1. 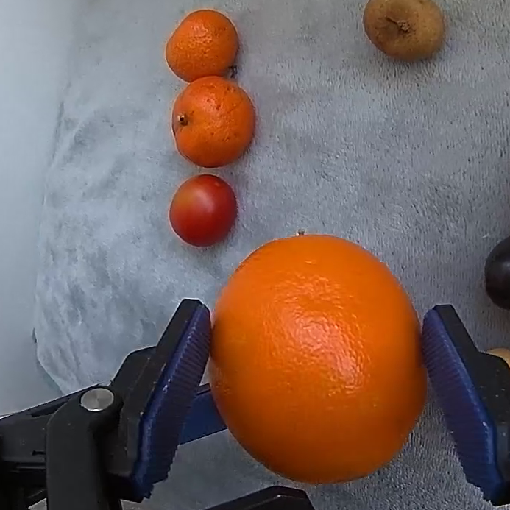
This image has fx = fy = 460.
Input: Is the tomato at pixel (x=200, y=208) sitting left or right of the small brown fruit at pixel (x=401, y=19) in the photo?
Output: Left.
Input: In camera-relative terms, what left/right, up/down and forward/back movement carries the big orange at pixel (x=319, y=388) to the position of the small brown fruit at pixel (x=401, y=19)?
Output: 2.8 cm right, 10.4 cm up, 4.0 cm forward.
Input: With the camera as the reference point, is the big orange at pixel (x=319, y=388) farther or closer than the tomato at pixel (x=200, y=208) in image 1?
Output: Closer.
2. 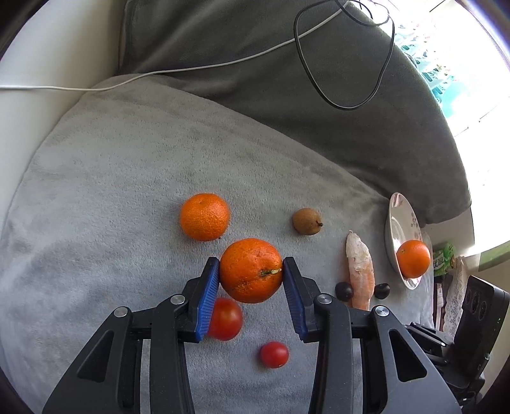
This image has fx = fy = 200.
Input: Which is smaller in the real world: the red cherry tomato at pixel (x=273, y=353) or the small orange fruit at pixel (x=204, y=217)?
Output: The red cherry tomato.
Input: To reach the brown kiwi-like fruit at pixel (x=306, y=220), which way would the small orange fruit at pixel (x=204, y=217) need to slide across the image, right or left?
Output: Right.
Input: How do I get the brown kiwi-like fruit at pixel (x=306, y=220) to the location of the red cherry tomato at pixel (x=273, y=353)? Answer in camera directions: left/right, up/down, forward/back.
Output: 3.5 cm left, 10.7 cm down, 5.3 cm back.
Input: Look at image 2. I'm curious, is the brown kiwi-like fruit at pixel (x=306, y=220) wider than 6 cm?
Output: No.
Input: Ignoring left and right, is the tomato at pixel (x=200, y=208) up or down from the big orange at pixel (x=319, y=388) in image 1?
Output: Up.
